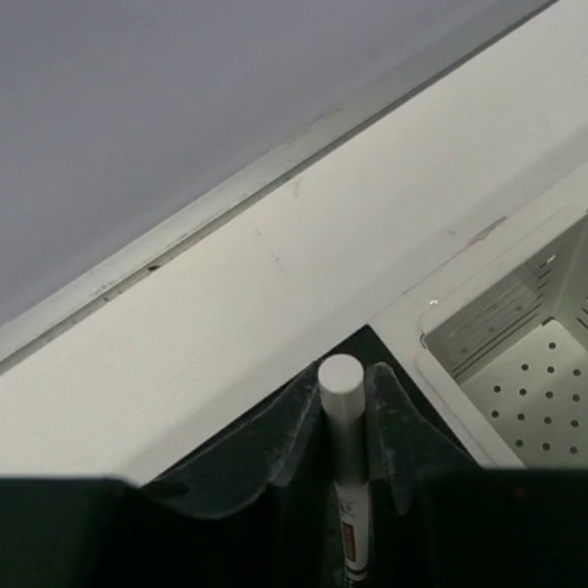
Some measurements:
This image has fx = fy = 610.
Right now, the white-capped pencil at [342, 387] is 0.039 meters from the gripper tips.
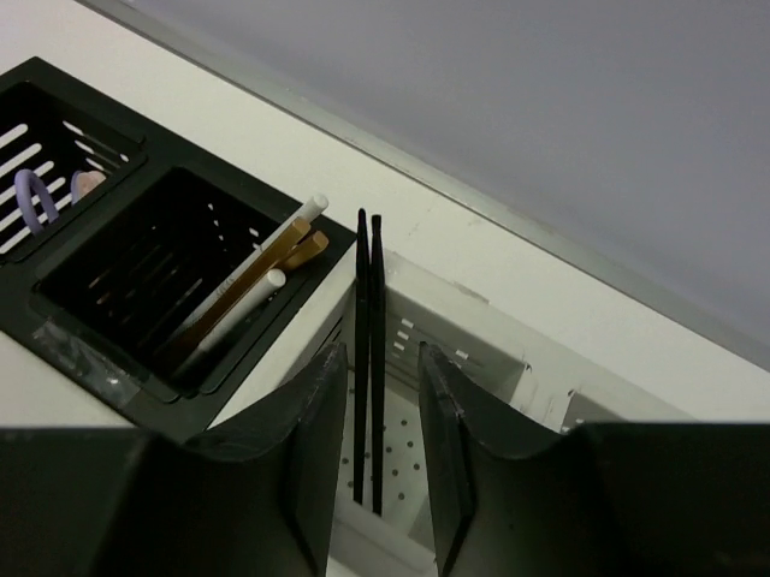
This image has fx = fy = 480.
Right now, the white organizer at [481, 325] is 0.053 meters from the gripper tips.
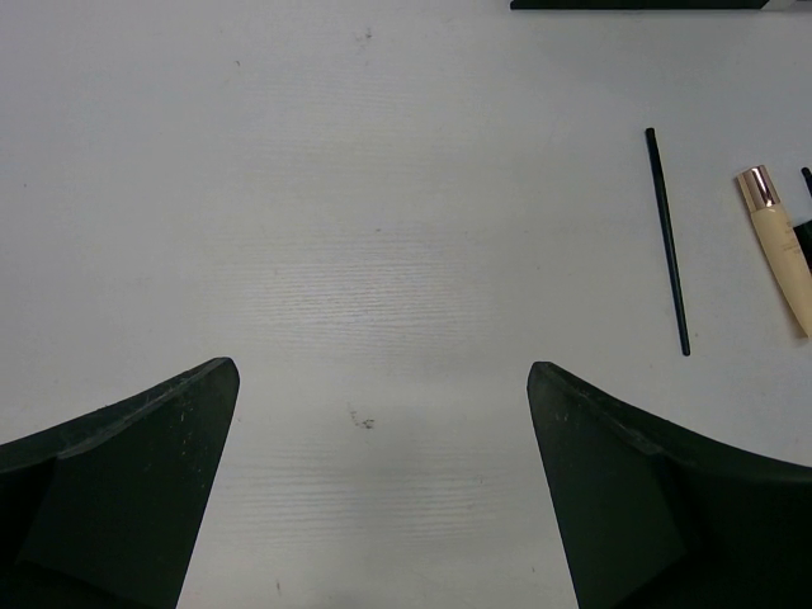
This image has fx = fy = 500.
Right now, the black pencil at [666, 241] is 0.279 meters from the gripper tips.
